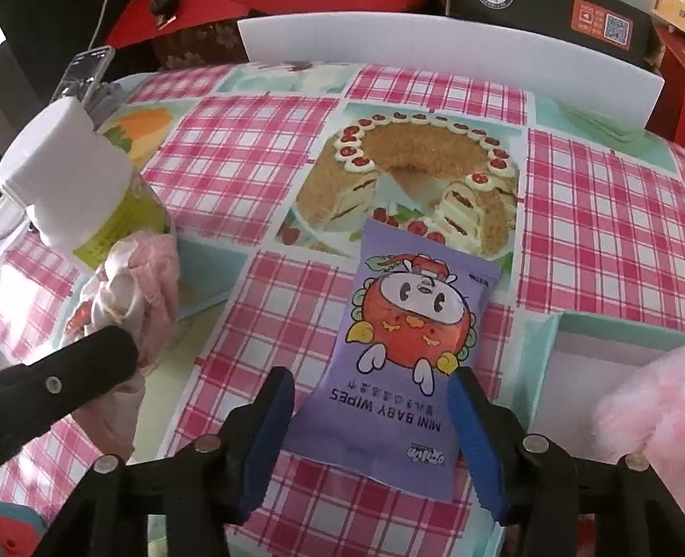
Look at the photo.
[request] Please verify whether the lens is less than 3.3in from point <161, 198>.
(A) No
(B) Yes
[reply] (A) No
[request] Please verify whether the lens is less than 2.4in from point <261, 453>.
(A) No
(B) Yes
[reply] (A) No
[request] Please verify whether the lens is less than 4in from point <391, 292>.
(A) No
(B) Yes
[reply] (A) No
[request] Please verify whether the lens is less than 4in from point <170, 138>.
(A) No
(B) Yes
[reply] (A) No
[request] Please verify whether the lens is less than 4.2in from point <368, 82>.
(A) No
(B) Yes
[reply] (A) No
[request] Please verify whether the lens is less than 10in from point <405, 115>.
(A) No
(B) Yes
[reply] (B) Yes
